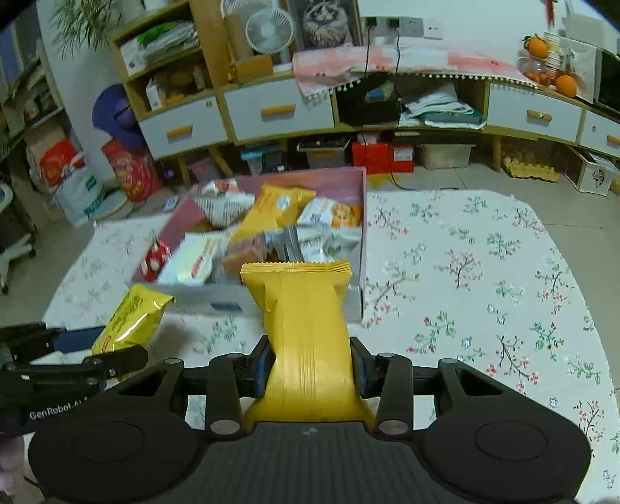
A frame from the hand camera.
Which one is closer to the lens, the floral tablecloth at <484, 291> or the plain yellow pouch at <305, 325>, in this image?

The plain yellow pouch.

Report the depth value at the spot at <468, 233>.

About 302 mm.

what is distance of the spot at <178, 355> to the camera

About 253 mm.

